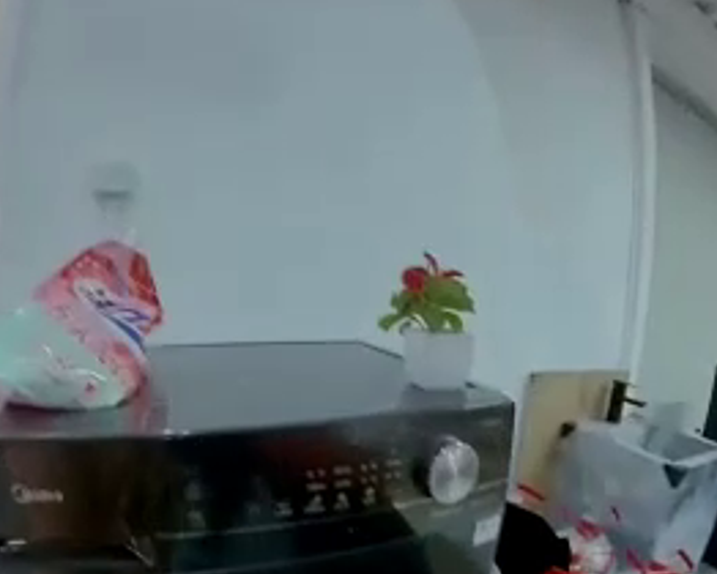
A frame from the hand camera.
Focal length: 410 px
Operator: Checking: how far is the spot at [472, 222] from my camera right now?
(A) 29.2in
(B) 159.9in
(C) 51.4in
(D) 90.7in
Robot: (C)
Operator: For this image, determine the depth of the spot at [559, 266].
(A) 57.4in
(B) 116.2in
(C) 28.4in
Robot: (A)
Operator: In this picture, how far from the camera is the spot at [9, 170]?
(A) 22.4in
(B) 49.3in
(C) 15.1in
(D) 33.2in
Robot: (D)
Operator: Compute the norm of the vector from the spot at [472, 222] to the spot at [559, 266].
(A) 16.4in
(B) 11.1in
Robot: (A)
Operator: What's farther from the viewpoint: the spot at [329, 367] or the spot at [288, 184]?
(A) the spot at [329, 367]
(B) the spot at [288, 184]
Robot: (B)
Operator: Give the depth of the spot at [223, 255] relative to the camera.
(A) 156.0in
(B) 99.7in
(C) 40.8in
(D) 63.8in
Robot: (C)
